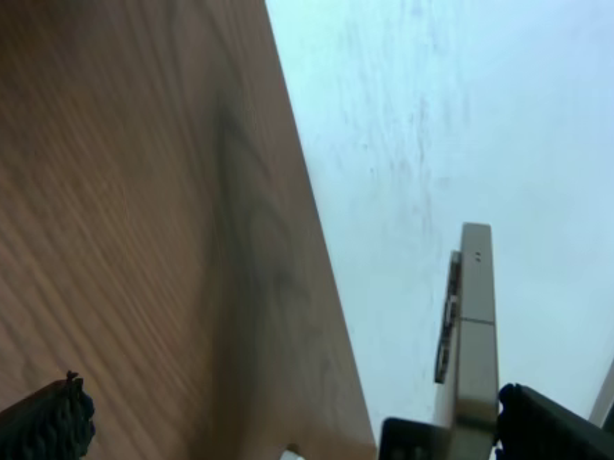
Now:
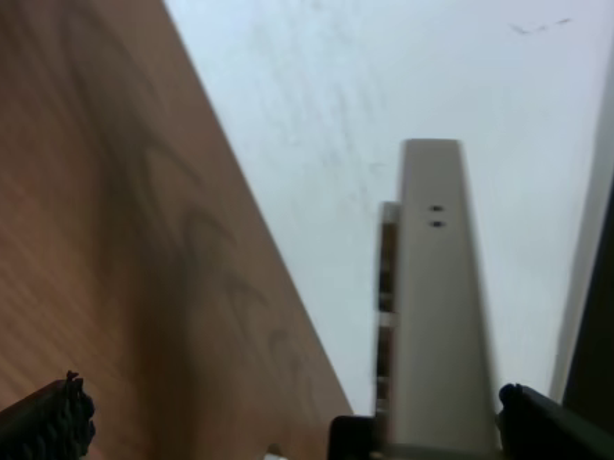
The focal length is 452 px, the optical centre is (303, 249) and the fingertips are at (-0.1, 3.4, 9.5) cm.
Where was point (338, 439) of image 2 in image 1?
[389, 436]
